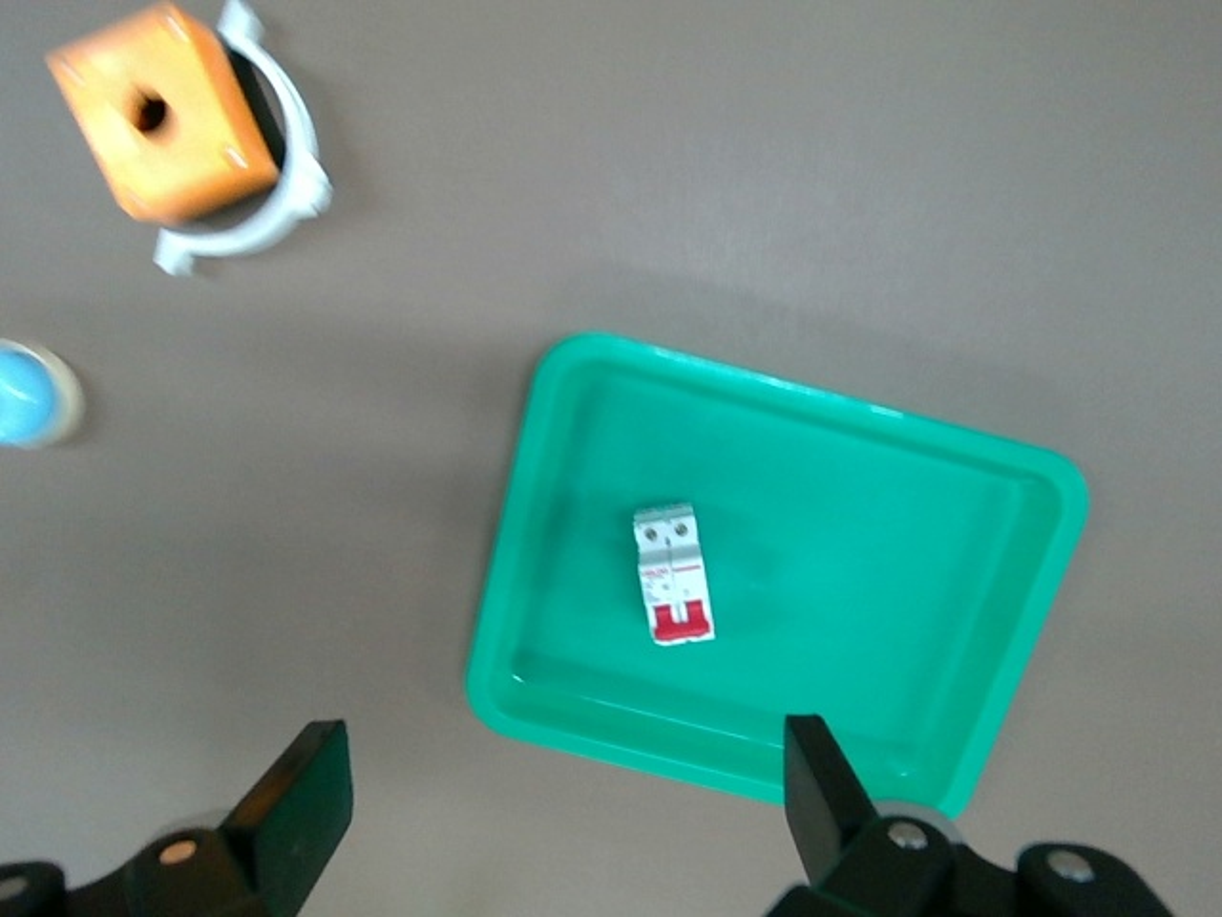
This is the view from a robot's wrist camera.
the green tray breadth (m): 0.33
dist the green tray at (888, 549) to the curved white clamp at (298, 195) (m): 0.41
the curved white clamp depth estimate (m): 0.42
